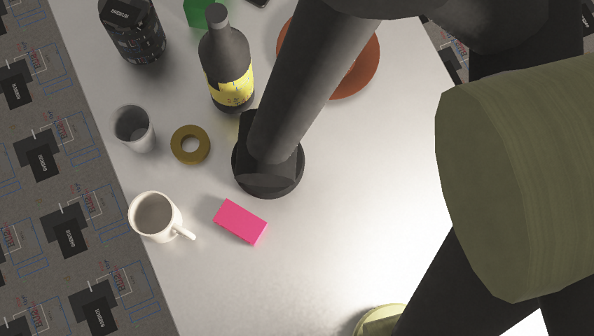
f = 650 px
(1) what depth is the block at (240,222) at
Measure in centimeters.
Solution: 106.6
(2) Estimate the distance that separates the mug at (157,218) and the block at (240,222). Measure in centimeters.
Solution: 14.2
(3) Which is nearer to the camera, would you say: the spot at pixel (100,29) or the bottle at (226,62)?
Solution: bottle at (226,62)
